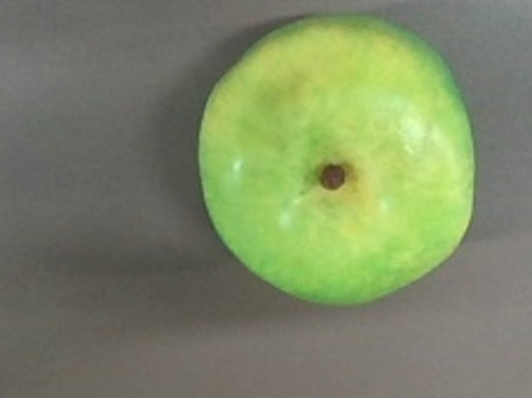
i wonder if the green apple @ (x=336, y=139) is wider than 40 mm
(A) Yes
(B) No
(A)
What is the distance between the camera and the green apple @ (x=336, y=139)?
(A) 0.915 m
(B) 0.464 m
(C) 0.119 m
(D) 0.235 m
(D)
